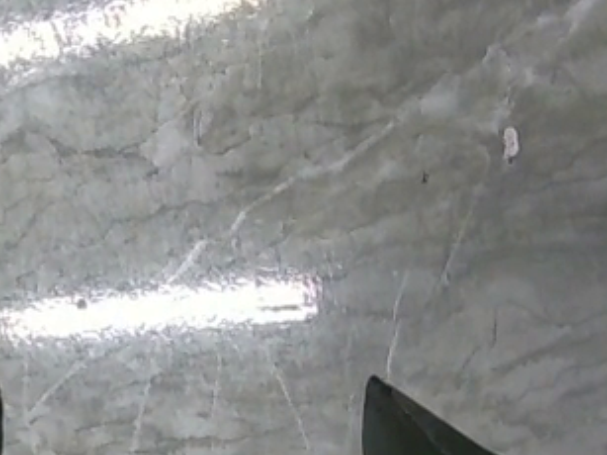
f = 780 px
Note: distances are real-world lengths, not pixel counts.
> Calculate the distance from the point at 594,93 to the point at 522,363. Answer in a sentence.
That's roughly 68 mm.
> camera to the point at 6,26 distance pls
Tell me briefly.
Maybe 213 mm.
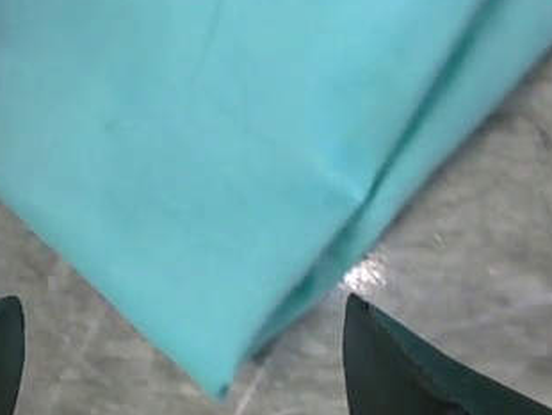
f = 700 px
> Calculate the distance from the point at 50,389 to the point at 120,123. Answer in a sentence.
That's roughly 152 mm.
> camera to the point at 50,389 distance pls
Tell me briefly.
Maybe 333 mm.
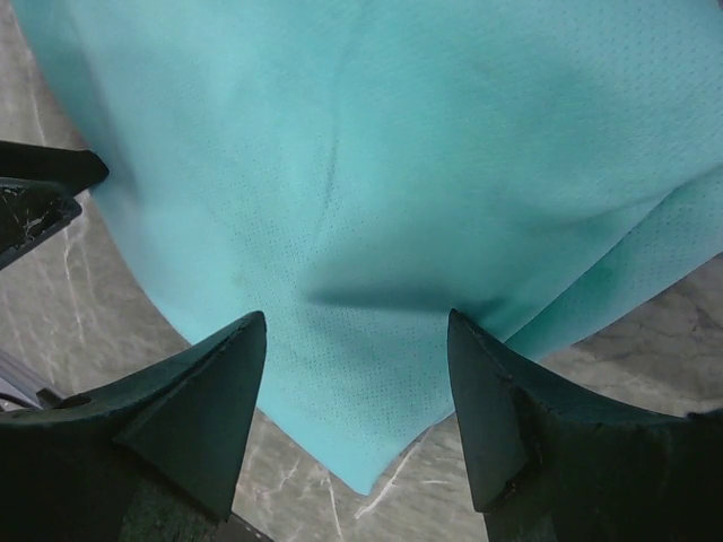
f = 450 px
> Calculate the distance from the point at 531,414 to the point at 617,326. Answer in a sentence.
That's roughly 80 mm.
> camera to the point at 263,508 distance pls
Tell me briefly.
Maybe 341 mm.
